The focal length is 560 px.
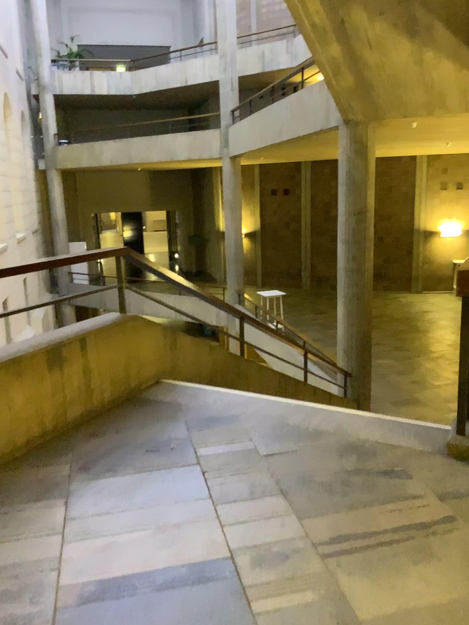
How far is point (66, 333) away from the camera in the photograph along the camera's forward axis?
3159mm

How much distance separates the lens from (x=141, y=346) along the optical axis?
3705 millimetres

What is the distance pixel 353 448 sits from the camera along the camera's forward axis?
2.82 m

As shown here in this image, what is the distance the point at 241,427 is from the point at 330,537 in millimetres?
1080

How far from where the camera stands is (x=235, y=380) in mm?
4028

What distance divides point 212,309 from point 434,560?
303 centimetres

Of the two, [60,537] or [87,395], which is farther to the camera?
[87,395]

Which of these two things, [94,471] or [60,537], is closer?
[60,537]

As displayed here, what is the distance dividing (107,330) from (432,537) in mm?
2166

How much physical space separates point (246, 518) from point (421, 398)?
5.09 feet

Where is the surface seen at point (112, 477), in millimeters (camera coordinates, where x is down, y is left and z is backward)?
(764, 564, -2608)

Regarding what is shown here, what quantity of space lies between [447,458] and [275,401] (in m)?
1.12

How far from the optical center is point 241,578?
6.28ft

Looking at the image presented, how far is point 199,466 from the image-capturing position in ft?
8.84

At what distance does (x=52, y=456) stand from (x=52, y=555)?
0.81 meters

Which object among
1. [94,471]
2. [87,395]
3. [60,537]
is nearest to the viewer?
[60,537]

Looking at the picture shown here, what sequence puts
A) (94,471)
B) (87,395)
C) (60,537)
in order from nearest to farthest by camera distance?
(60,537), (94,471), (87,395)

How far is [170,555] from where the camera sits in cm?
204

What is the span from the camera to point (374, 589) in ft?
6.04

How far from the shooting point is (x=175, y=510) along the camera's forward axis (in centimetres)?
232

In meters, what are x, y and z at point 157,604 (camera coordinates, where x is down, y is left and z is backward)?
(0.94, 0.25, -1.81)

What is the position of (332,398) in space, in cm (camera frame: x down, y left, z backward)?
(55, -63, -358)
